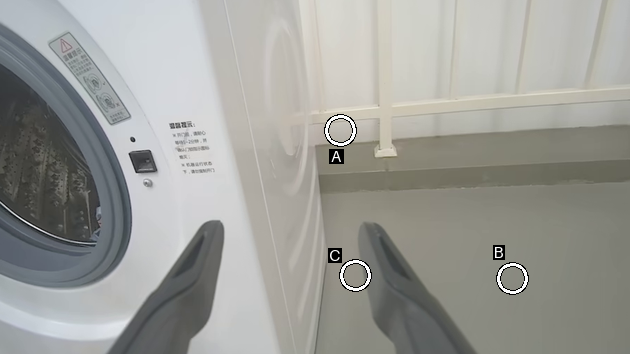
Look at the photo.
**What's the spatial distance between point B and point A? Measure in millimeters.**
598

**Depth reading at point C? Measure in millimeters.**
748

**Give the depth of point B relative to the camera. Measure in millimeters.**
695

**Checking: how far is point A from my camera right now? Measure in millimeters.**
1079

